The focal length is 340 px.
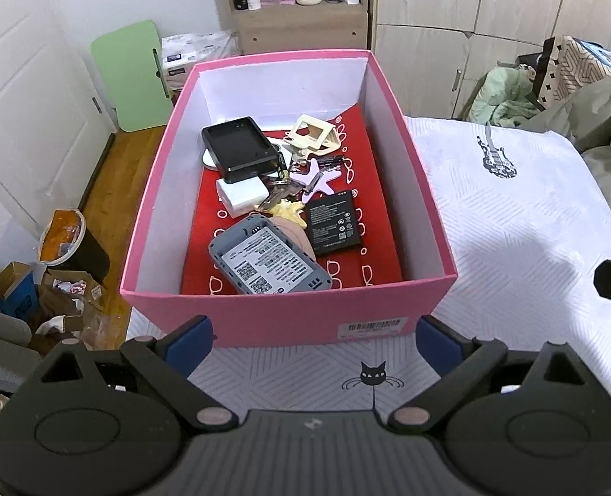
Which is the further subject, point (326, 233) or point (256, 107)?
point (256, 107)

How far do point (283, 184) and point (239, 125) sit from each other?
0.096 m

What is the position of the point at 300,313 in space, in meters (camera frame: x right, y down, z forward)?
(-0.003, 0.040, 0.203)

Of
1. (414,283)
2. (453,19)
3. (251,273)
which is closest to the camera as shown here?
(414,283)

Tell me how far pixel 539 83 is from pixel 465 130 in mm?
692

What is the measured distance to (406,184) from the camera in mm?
259

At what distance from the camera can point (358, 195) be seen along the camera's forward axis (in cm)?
32.0

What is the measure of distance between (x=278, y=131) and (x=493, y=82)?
1.062 m

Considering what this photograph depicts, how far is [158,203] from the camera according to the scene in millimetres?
242

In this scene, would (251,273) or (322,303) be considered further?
(251,273)

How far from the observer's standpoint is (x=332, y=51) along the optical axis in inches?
12.79

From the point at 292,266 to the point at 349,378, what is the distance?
0.102 metres

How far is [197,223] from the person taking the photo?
1.057 ft

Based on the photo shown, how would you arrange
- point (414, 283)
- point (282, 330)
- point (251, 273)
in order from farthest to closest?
point (251, 273) > point (282, 330) > point (414, 283)

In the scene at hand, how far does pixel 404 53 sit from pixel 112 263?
4.485 feet

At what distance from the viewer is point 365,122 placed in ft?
1.255

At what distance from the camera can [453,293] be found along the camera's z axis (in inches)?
11.36

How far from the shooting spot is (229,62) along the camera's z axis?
0.329 meters

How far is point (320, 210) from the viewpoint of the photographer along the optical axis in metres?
0.320

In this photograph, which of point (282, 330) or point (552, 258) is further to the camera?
point (552, 258)

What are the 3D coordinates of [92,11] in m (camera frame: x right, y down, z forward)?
(-1.003, -1.092, 1.022)

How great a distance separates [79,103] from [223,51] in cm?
77.5

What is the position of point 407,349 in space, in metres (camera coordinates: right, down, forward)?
(0.086, 0.085, 0.264)
